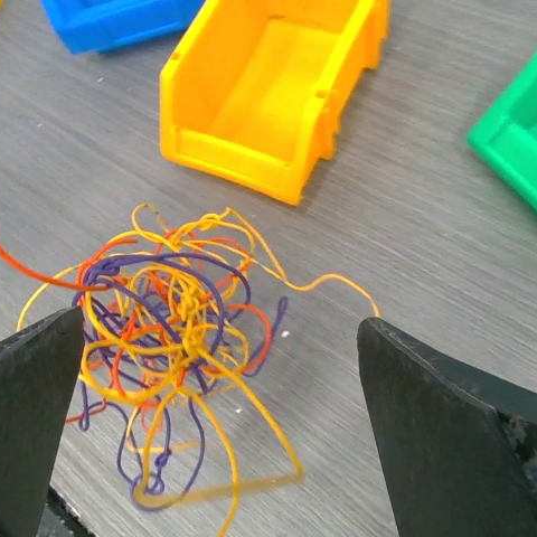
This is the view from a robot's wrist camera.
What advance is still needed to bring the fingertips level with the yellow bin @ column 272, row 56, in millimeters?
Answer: 329 millimeters.
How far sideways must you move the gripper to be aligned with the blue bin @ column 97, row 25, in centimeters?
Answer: Left: 11.3 centimeters.
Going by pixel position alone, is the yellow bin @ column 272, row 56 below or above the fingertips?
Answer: Above.
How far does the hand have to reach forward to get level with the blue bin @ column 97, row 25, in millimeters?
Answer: 354 millimeters.
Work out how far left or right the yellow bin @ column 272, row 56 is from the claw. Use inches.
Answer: Right: 1.6 inches.
